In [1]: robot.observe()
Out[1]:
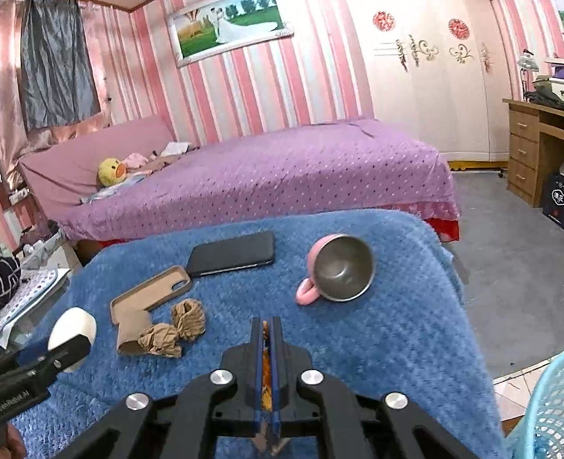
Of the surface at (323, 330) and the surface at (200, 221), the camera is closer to the surface at (323, 330).
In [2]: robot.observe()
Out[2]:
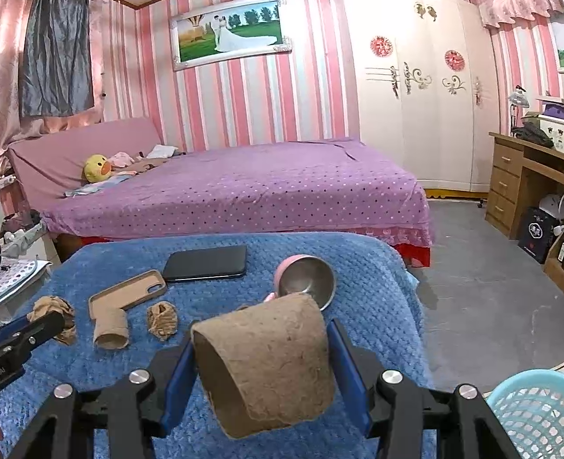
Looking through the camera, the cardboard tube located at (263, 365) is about 0.088 metres away.
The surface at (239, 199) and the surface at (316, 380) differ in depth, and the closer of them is the surface at (316, 380).
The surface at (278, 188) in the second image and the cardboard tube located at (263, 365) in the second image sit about 1.000 metres from each other.
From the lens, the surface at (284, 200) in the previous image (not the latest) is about 1.049 metres away.
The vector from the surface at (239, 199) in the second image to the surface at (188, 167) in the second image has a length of 0.883 metres.
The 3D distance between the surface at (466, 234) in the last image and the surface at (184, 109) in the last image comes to 2.985 metres.
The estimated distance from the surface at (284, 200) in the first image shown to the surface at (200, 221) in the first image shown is 0.377 metres.
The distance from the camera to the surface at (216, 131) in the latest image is 2.840 metres.
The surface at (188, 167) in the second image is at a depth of 1.757 metres.
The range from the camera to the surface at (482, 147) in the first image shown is 1.970 metres.
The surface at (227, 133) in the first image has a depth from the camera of 2.867 metres.
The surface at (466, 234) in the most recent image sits 1.601 metres from the camera.
